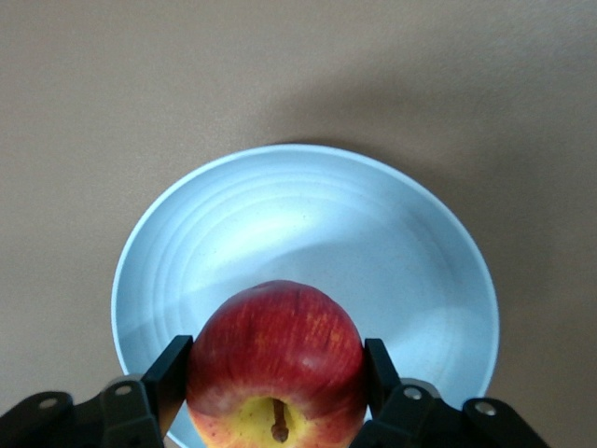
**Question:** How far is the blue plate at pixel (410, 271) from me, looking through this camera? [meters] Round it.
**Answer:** Approximately 0.19 meters.

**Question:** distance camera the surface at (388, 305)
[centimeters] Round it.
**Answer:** Approximately 20 centimeters.

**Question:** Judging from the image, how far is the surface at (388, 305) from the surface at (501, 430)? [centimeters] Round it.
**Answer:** Approximately 11 centimeters.

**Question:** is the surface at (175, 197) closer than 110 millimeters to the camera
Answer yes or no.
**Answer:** No.

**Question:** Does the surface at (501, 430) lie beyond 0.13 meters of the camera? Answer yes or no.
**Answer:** No.

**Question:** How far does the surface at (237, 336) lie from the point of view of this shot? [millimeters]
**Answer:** Approximately 121 millimeters.

